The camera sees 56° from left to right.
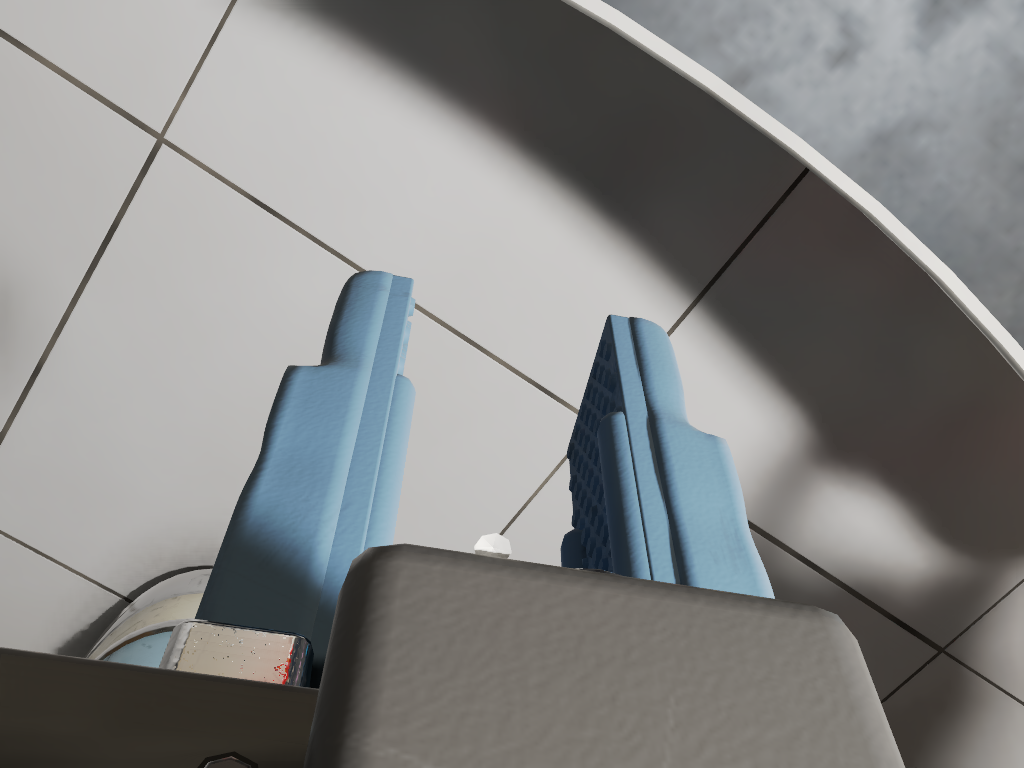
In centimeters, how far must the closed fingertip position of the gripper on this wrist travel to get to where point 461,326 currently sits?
41.3

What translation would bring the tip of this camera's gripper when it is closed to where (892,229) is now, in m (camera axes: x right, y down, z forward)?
(0.118, -0.044, 0.131)

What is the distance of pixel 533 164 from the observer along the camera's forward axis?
527mm

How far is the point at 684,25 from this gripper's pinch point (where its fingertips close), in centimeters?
15.5

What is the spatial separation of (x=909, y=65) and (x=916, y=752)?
59.0cm

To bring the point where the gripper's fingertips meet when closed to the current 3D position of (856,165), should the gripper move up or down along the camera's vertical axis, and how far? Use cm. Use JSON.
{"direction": "up", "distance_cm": 6.2}

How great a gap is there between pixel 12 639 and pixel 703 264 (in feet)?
1.788

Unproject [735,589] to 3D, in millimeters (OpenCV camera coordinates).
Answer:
(24, 22, 104)

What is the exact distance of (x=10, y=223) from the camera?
1.807 ft

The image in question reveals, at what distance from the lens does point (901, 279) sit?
0.548m

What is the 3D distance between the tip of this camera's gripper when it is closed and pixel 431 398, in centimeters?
43.4

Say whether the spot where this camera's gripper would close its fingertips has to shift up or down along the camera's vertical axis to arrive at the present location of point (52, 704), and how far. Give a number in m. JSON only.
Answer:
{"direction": "down", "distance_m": 0.025}

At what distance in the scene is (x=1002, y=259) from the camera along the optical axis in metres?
0.293

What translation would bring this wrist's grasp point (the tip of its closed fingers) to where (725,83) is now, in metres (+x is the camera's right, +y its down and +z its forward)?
(0.064, -0.083, 0.115)

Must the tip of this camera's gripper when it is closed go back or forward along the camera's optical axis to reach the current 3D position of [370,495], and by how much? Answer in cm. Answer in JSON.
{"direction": "back", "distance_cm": 5.2}

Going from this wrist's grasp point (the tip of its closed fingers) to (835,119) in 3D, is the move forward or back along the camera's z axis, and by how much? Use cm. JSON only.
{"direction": "forward", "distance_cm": 11.9}

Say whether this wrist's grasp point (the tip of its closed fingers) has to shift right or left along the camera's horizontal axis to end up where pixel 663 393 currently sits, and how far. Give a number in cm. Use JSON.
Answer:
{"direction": "right", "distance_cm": 2.4}

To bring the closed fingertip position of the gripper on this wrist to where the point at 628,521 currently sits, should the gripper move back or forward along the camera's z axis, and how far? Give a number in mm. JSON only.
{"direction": "back", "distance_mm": 46}

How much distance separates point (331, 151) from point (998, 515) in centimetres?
47.1

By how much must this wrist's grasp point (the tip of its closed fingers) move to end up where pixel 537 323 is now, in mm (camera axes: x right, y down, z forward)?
(18, -33, 408)
